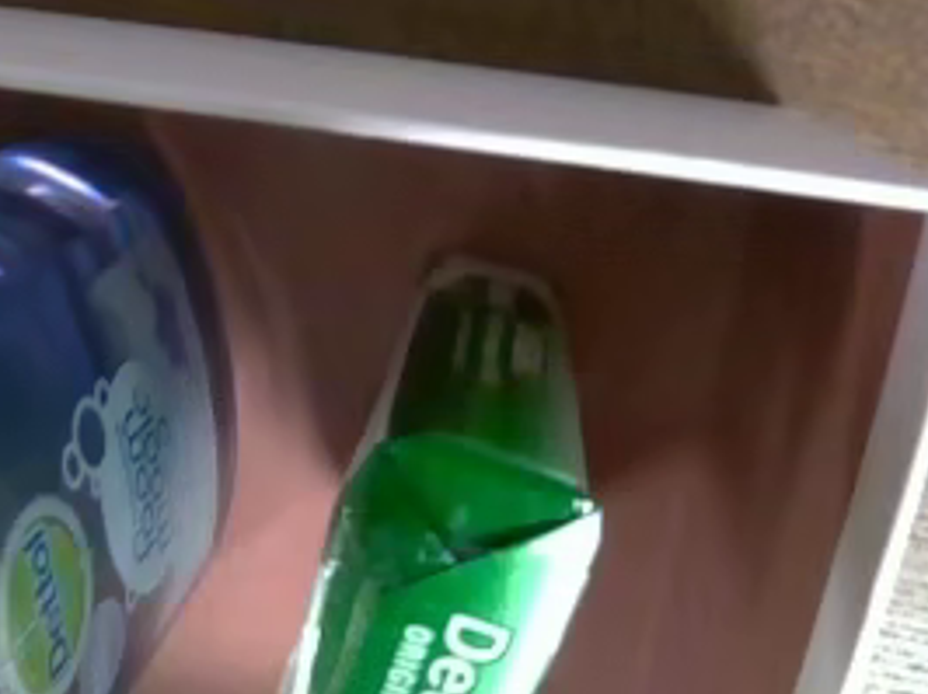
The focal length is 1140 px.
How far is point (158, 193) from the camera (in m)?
0.182
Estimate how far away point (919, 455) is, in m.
0.100
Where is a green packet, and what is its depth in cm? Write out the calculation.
Pixel: (465, 521)
Edges: (327, 549), (562, 627)
Apparent size = sqrt((562 - 327)^2 + (627 - 549)^2) = 248 px
True size ≈ 2.5 cm
Distance = focal length * true size / apparent size = 1140 * 2.5 / 248 = 11.5 cm
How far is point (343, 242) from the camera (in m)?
0.191
